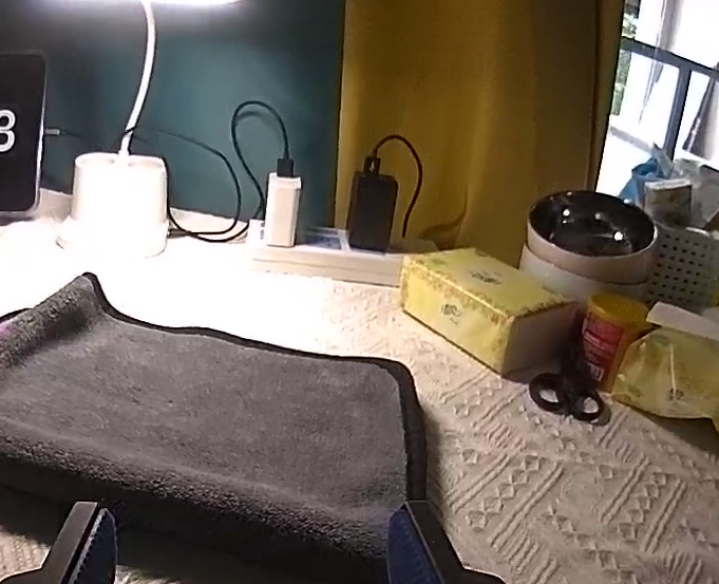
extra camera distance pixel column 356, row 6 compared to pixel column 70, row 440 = 297mm
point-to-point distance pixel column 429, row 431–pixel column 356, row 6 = 412mm
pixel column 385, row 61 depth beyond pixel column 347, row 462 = 273mm
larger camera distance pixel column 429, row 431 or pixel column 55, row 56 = pixel column 55, row 56
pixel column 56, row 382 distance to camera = 358mm
